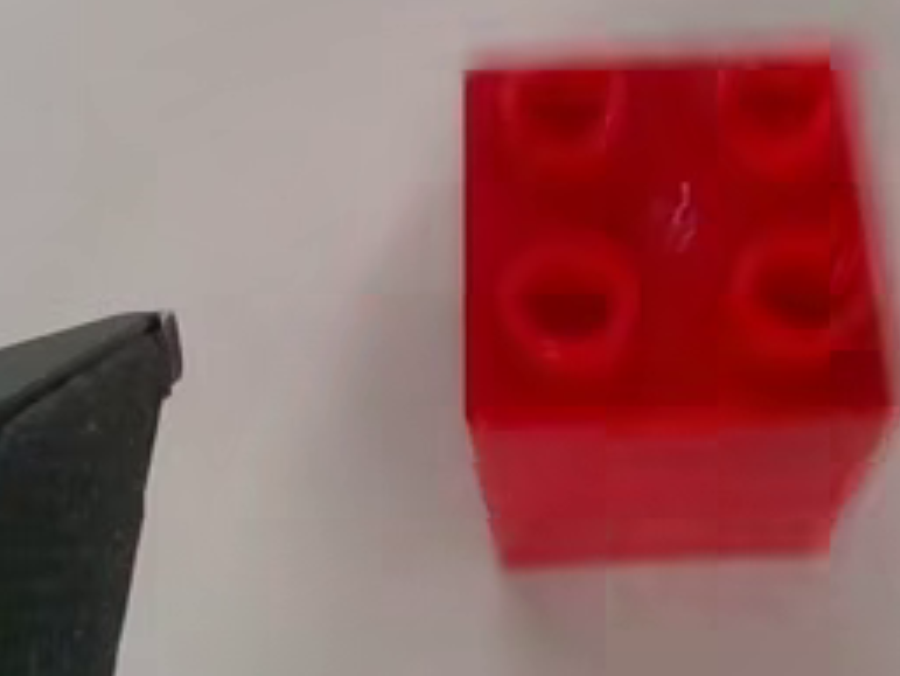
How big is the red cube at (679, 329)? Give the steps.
Real span ≈ 4.6 cm
Endpoints: (670, 60), (688, 554)
Apparent span = √((688 - 670)² + (554 - 60)²) = 494 px
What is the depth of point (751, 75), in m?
0.117
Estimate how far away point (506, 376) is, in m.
0.108
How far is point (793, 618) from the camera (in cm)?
13.2
